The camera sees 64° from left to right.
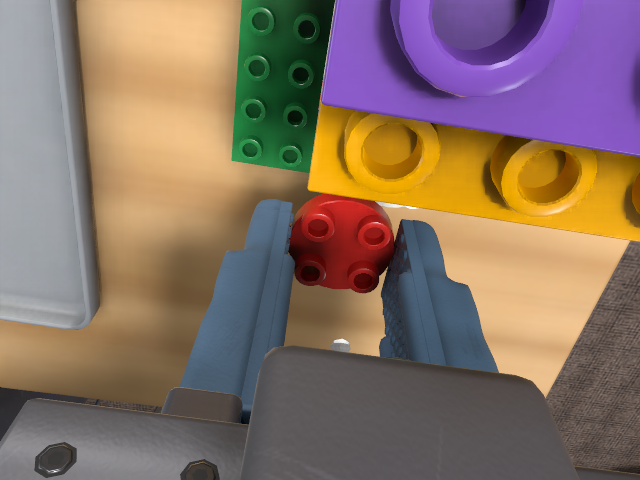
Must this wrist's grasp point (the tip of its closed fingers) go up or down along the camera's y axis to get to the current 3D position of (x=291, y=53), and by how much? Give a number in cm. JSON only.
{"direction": "up", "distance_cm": 7.0}

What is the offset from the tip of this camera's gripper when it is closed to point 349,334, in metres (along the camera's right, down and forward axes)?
(0.009, 0.046, 0.108)

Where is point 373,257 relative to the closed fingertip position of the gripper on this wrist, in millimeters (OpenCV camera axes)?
(10, 3, -5)

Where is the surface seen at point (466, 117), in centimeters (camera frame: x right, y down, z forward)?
(1.0, -0.8, 3.3)

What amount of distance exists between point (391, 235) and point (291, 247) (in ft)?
0.097

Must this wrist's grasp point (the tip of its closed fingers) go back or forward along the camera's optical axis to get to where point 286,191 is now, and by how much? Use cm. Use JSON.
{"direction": "forward", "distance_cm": 6.5}

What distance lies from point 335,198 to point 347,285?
30 mm

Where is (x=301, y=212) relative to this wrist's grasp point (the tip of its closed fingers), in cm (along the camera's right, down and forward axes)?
(-1.1, -1.1, -0.9)

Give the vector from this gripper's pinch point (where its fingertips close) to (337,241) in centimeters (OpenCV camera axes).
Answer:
(-0.1, -0.2, -0.7)

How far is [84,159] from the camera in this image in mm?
212

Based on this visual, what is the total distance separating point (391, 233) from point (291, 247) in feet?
0.097

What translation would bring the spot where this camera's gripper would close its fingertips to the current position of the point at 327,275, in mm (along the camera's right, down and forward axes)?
(-4, 8, -1)

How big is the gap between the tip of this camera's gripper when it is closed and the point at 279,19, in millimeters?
86

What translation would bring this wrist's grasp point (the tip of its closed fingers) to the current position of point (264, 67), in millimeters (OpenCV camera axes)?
(-26, -66, 31)

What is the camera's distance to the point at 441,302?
0.386 ft

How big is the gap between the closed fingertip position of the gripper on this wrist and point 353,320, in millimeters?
110

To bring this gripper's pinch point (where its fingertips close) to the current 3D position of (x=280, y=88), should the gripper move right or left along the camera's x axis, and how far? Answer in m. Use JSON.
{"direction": "left", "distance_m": 0.021}

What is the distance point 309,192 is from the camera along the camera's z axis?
223 millimetres

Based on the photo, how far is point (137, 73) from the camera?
0.199m

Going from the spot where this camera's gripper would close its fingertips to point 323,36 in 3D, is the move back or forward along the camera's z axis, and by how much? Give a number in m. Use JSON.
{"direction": "forward", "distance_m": 0.025}
